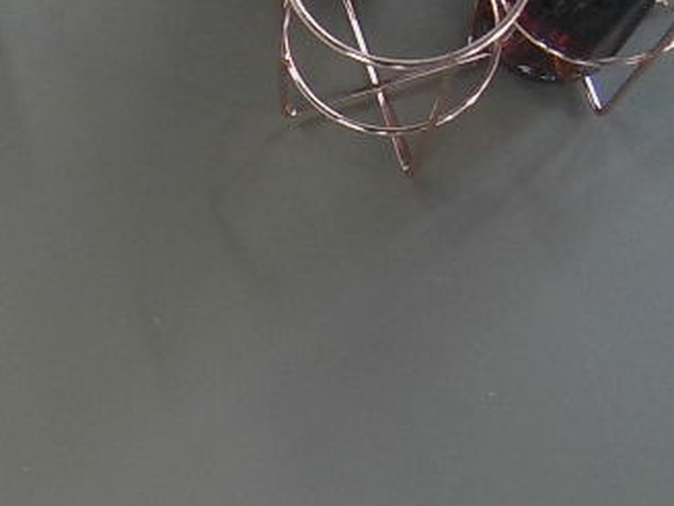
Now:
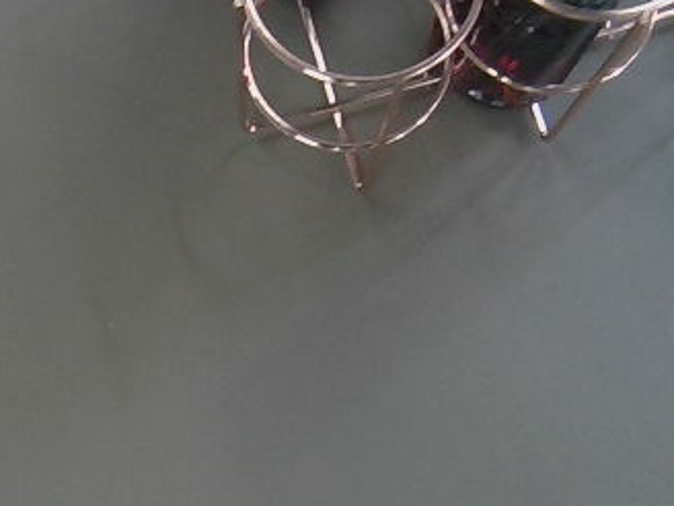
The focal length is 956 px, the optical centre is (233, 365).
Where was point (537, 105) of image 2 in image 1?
[589, 78]
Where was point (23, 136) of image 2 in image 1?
[57, 130]
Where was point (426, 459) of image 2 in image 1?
[482, 451]
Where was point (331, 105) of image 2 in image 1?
[374, 86]
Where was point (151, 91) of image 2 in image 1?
[186, 78]
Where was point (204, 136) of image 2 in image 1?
[243, 123]
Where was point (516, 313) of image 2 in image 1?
[573, 297]
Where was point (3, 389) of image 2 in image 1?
[46, 390]
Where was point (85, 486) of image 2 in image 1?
[132, 487]
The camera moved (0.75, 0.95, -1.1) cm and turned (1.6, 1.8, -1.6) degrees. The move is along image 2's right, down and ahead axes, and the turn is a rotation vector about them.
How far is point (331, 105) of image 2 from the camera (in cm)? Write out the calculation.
Same point in image 1: (374, 86)
Lens distortion: small
With the camera's turn undone = (374, 86) rotated by (-1.6, -1.8, 1.6) degrees = (350, 119)
Parallax in x = 350 - 331 = 19 px
Pixels from centre = 350 - 233 = 117 px
Depth = (focal length * move right - pixels from centre * move ahead) / parallax = (956 * 0.75 - 117 * (-1.1)) / 19 = (717 - (-128.7)) / 19 = 845.7 / 19 = 44.5 cm
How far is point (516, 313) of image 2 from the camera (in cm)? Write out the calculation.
Same point in image 1: (573, 297)
Lens distortion: small
With the camera's turn undone = (573, 297) rotated by (-1.6, -1.8, 1.6) degrees = (540, 333)
Parallax in x = 540 - 516 = 24 px
Pixels from centre = 540 - 233 = 307 px
Depth = (focal length * move right - pixels from centre * move ahead) / parallax = (956 * 0.75 - 307 * (-1.1)) / 24 = (717 - (-337.7)) / 24 = 1054.7 / 24 = 43.9 cm
